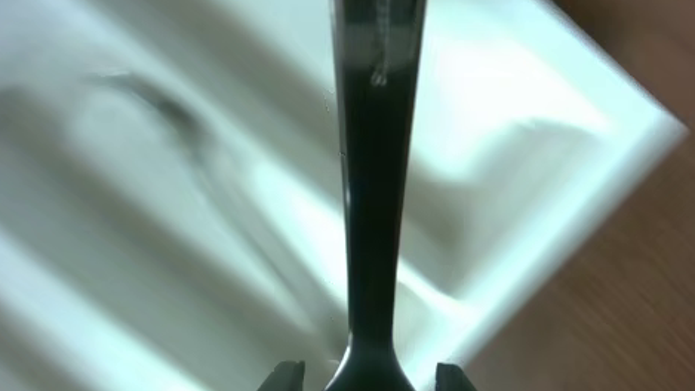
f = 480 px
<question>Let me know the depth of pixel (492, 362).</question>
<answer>I'd estimate 25.7 centimetres.</answer>
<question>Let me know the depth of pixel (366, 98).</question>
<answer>I'd estimate 6.2 centimetres.</answer>
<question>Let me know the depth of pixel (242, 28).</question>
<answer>I'd estimate 24.4 centimetres.</answer>
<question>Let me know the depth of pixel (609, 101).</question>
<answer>I'd estimate 19.3 centimetres.</answer>
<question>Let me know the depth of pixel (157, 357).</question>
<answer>I'd estimate 26.1 centimetres.</answer>
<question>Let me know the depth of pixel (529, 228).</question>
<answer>I'd estimate 20.0 centimetres.</answer>
